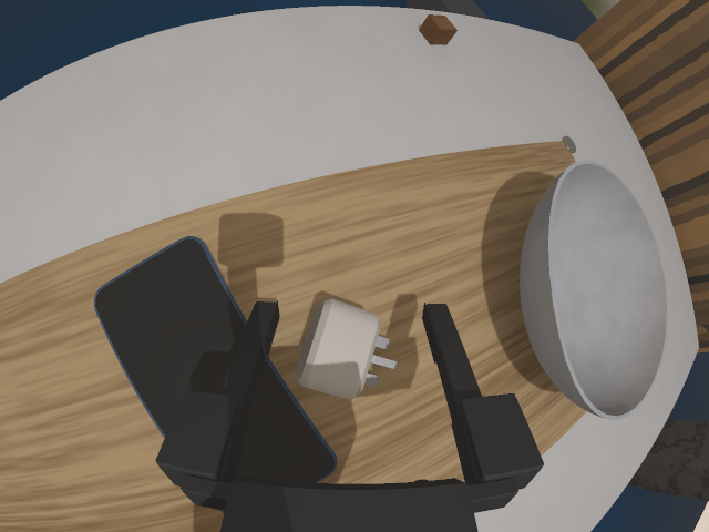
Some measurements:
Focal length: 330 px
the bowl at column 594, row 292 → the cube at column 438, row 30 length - 0.29 meters
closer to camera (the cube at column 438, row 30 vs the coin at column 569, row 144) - The cube
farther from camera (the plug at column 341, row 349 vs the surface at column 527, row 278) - The surface at column 527, row 278
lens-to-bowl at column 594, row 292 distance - 0.25 meters
